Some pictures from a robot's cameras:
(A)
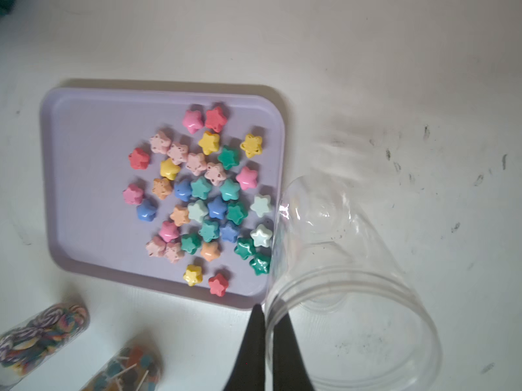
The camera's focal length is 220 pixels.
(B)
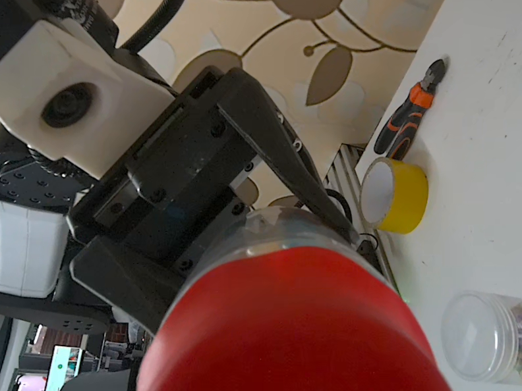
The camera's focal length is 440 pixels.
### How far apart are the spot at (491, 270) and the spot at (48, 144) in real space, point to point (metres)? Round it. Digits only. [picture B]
0.40

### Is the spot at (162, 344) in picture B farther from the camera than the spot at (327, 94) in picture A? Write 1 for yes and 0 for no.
0

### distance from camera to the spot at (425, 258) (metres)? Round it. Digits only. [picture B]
0.52

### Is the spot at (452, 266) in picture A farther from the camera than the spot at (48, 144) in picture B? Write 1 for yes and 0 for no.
1

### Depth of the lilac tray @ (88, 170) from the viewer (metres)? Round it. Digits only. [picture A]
0.29

